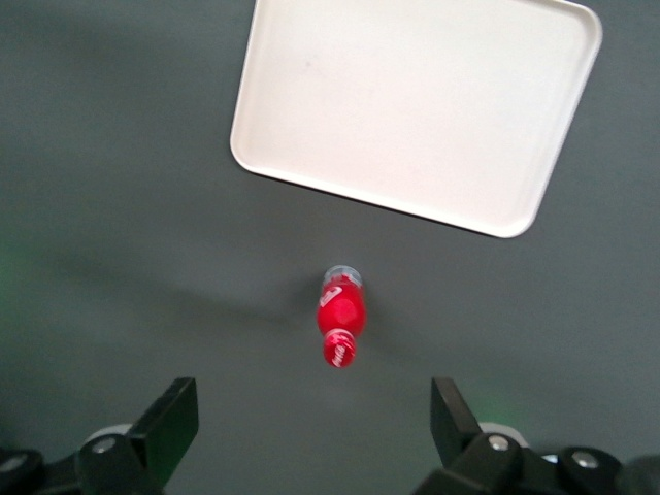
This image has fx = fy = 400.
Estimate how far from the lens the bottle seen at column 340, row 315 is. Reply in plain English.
In this image, the depth of the bottle seen at column 340, row 315 is roughly 38.7 cm.
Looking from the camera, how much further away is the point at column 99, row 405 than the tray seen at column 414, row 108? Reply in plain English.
The camera's distance to the point at column 99, row 405 is greater than its distance to the tray seen at column 414, row 108 by 9.8 cm.
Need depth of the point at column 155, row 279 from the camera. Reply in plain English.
The point at column 155, row 279 is at a depth of 52.0 cm.
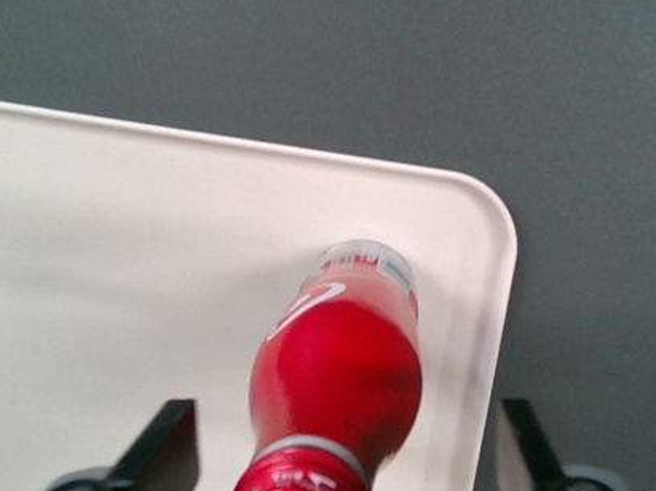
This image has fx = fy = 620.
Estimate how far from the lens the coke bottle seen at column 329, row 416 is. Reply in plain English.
In this image, the depth of the coke bottle seen at column 329, row 416 is roughly 14.4 cm.
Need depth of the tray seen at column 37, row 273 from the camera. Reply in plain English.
The tray seen at column 37, row 273 is at a depth of 31.2 cm.
